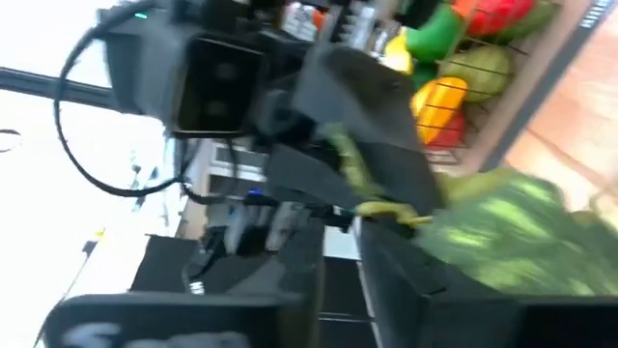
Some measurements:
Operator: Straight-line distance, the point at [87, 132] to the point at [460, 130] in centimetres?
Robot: roughly 371.9 cm
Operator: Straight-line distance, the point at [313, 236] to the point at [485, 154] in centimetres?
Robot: roughly 43.7 cm
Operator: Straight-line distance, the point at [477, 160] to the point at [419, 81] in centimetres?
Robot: roughly 14.6 cm
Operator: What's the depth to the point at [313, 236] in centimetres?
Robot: Its depth is about 8.6 cm.
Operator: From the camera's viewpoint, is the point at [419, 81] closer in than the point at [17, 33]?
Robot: yes
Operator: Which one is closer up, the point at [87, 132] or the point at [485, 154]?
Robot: Going with the point at [485, 154].
